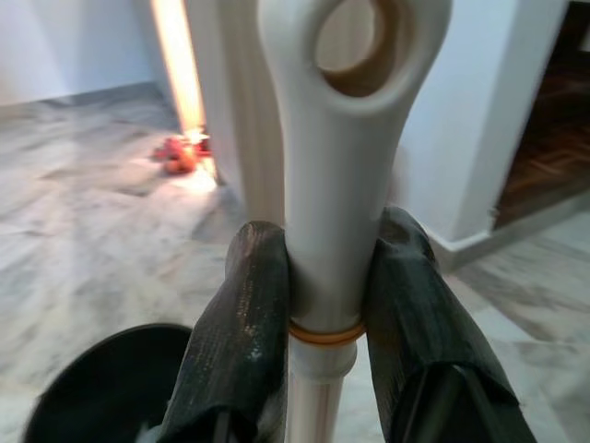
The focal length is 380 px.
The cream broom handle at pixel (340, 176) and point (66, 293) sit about 126 cm from each other.
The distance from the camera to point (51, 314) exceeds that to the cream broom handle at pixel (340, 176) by 97 cm.
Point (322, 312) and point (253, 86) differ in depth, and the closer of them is point (322, 312).
